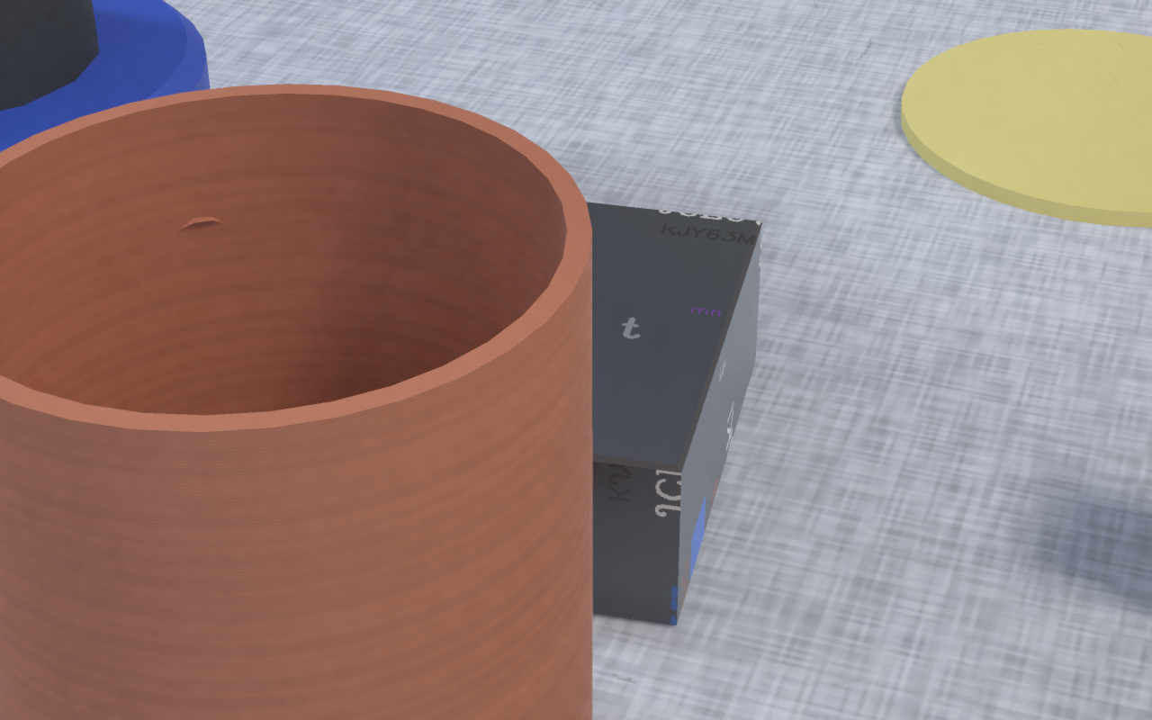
**The mug at (x=310, y=508) — depth in metres?**
0.216 m

**Looking at this photo, what's the depth of the point at (x=964, y=656) in metres?**
0.346 m

**Which is closest to the camera between the point at (x=1135, y=211) and the point at (x=84, y=568)?**
the point at (x=84, y=568)

**Is the point at (x=220, y=504) nearer to the camera than the point at (x=688, y=657), or the other way round?**
the point at (x=220, y=504)

**How far away from the viewer does the point at (x=219, y=249) sit in metres?**
0.285 m

**Estimate the camera's range to the point at (x=701, y=28). Use metres.**
0.563 m

